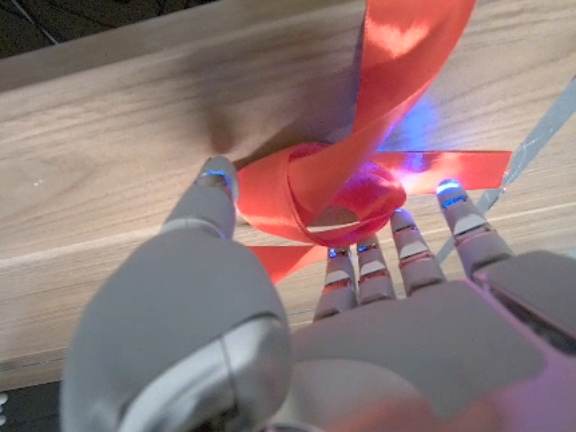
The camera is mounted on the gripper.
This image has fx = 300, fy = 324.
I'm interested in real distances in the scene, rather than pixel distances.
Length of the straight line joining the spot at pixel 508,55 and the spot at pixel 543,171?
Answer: Approximately 135 millimetres.
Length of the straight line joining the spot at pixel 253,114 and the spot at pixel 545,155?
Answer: Approximately 205 millimetres.
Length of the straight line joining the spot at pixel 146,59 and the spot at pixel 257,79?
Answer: Approximately 42 millimetres.
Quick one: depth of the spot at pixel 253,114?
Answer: Approximately 142 millimetres.
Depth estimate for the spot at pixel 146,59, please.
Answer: Approximately 115 millimetres.
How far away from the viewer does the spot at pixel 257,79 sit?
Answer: Approximately 127 millimetres.
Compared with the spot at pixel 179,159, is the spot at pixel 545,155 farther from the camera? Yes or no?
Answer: Yes.
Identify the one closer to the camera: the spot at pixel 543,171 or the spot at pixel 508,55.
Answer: The spot at pixel 508,55.
